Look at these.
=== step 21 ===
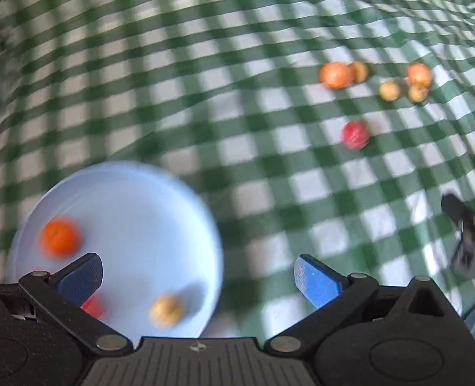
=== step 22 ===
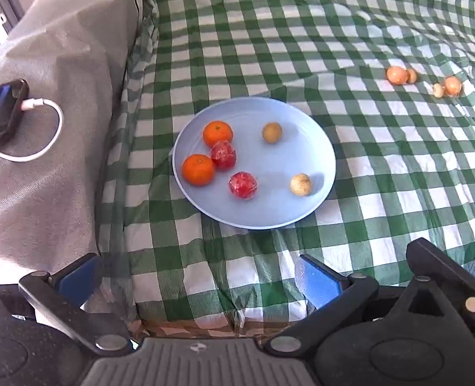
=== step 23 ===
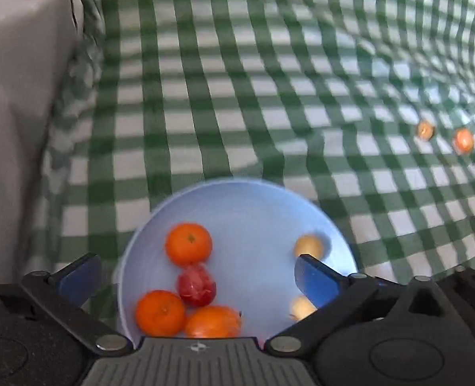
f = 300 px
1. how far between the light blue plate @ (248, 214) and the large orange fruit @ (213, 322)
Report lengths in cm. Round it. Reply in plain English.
From the light blue plate @ (248, 214) to the large orange fruit @ (213, 322) it is 11 cm.
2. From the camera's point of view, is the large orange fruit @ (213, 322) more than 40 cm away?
no
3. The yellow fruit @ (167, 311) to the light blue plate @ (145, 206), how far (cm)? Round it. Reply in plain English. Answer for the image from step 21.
The distance from the yellow fruit @ (167, 311) to the light blue plate @ (145, 206) is 10 cm.
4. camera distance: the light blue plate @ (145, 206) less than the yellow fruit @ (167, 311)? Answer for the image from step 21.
no
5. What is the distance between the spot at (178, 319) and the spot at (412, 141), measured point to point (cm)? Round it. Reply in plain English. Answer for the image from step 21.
The distance of the spot at (178, 319) from the spot at (412, 141) is about 33 cm.
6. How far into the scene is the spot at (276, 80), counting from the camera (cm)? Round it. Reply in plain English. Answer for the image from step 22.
The camera is separated from the spot at (276, 80) by 46 cm.
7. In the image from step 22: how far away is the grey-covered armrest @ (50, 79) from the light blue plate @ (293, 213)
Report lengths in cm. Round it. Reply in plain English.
The light blue plate @ (293, 213) and the grey-covered armrest @ (50, 79) are 31 cm apart.
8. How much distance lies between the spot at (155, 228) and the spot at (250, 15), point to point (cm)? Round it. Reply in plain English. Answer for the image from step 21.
The spot at (155, 228) and the spot at (250, 15) are 35 cm apart.
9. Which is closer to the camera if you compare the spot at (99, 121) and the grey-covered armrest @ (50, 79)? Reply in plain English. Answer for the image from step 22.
Between the spot at (99, 121) and the grey-covered armrest @ (50, 79), the one more in the foreground is the grey-covered armrest @ (50, 79).
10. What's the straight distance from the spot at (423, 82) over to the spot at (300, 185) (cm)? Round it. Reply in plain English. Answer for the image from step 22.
Going straight from the spot at (423, 82) to the spot at (300, 185) covers 39 cm.
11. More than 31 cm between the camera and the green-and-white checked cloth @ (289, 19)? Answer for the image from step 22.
yes
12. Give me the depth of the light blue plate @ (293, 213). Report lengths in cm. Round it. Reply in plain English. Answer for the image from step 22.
The range from the camera to the light blue plate @ (293, 213) is 33 cm.
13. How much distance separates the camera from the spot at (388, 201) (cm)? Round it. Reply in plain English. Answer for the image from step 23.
The spot at (388, 201) sits 32 cm from the camera.
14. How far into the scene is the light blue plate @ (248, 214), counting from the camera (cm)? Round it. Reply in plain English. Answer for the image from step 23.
In camera coordinates, the light blue plate @ (248, 214) has a depth of 27 cm.
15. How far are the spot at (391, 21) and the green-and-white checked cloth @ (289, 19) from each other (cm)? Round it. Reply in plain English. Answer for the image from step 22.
The Euclidean distance from the spot at (391, 21) to the green-and-white checked cloth @ (289, 19) measures 26 cm.
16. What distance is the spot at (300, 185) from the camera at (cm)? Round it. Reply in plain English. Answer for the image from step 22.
The distance from the camera to the spot at (300, 185) is 33 cm.
